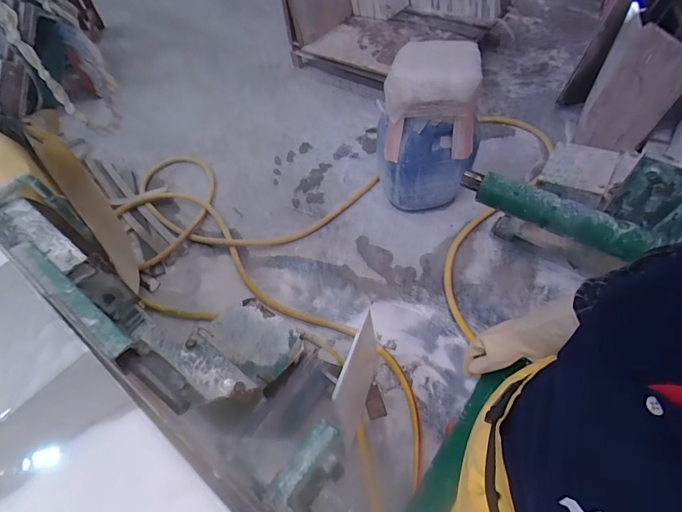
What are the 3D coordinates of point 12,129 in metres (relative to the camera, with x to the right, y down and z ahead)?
(-0.794, -0.305, 0.898)

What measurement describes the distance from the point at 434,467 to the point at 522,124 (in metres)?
2.12

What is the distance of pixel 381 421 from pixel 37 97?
1272 mm

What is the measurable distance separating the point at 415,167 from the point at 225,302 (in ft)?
3.11

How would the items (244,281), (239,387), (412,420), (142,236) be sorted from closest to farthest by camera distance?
(239,387)
(412,420)
(244,281)
(142,236)

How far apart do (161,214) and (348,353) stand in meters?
1.12

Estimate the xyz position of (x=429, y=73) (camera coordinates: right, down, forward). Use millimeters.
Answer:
(311, -640, 1310)

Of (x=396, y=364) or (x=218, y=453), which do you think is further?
(x=396, y=364)

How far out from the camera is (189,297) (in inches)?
58.19

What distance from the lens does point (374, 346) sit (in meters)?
1.35

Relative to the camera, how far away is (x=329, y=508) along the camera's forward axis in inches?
36.47

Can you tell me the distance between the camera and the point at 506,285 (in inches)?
59.17

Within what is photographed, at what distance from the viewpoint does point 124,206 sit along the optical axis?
1.75 meters

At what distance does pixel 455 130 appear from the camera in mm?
1386

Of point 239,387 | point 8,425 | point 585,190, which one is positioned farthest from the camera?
point 585,190

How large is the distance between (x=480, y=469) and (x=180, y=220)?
171.2 centimetres

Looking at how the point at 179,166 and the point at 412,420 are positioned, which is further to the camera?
the point at 179,166

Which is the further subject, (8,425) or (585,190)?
(585,190)

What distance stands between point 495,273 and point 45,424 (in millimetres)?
1479

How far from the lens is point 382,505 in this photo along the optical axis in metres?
0.97

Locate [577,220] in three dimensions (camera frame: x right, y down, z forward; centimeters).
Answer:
(55.0, -8.4, 86.7)

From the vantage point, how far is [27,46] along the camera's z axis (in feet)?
2.74

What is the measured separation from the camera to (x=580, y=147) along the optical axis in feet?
4.58
